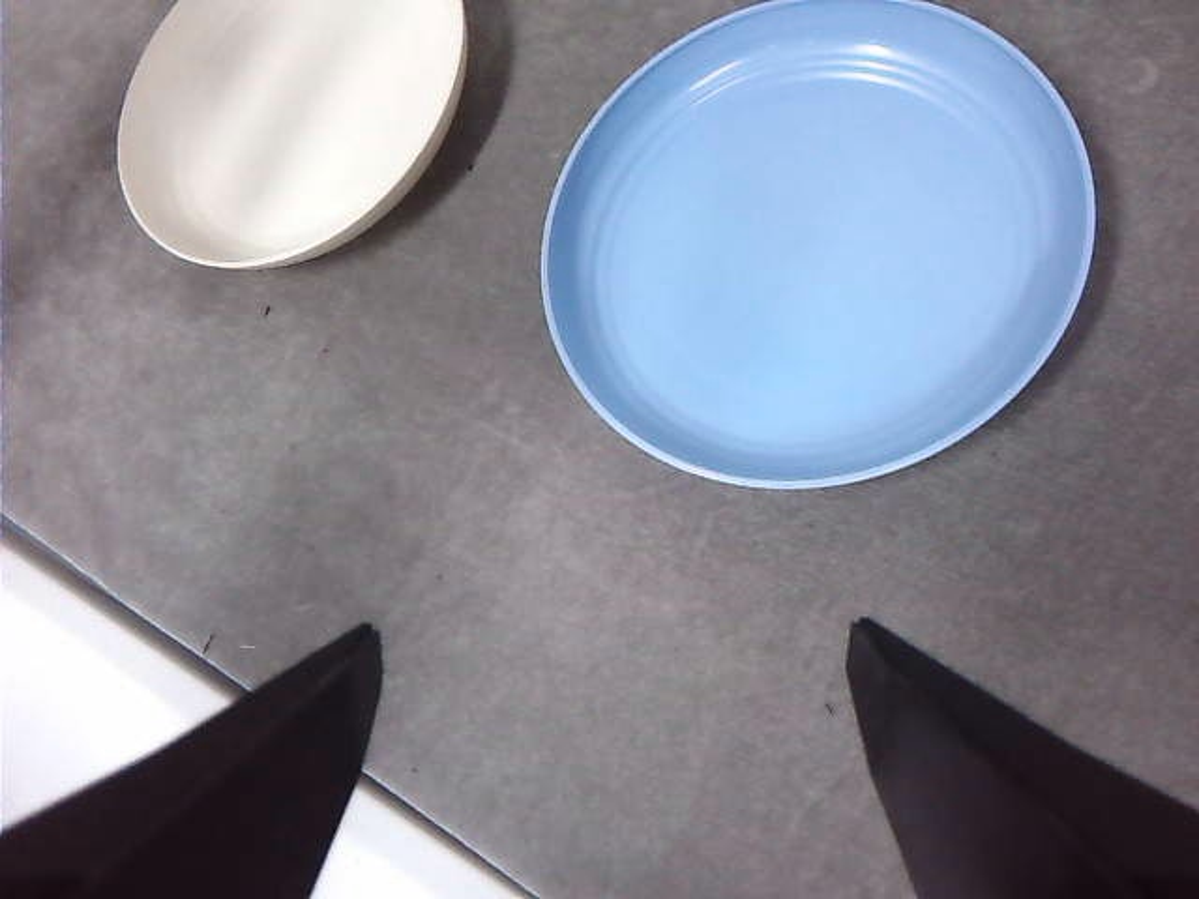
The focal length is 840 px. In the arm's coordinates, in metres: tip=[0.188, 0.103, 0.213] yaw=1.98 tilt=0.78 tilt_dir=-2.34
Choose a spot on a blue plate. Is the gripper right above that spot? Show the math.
Blue plate: at (821, 223)
Where the gripper would land: (805, 705)
Offset right in the picture: about 0.019 m
Offset up in the picture: about 0.182 m
Picture right, in the arm's axes = (cos(yaw), sin(yaw)) = (cos(1.98), sin(1.98)) = (-0.398, 0.917)
Picture up, in the arm's axes = (-sin(yaw), cos(yaw)) = (-0.917, -0.398)
Move = offset right * picture right + offset up * picture up = 0.019 * (-0.398, 0.917) + 0.182 * (-0.917, -0.398) = (-0.174, -0.055) m
Target = tip + move = (0.188, 0.103) + (-0.174, -0.055) = (0.014, 0.048) m
Distance to move = sqrt((-0.174)^2 + (-0.055)^2) = 0.182 m
Lined up (within 0.02 m)? 0.182 >= 0.02, so no
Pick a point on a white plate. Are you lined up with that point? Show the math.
White plate: at (281, 120)
Where the gripper would land: (805, 705)
Offset right in the picture: about -0.244 m
Offset up in the picture: about 0.285 m
Picture right, in the arm's axes = (cos(yaw), sin(yaw)) = (cos(1.98), sin(1.98)) = (-0.398, 0.917)
Picture up, in the arm's axes = (-sin(yaw), cos(yaw)) = (-0.917, -0.398)
Move = offset right * picture right + offset up * picture up = -0.244 * (-0.398, 0.917) + 0.285 * (-0.917, -0.398) = (-0.164, -0.337) m
Target = tip + move = (0.188, 0.103) + (-0.164, -0.337) = (0.024, -0.234) m
Distance to move = sqrt((-0.164)^2 + (-0.337)^2) = 0.375 m
Lined up (within 0.02 m)? 0.375 >= 0.02, so no
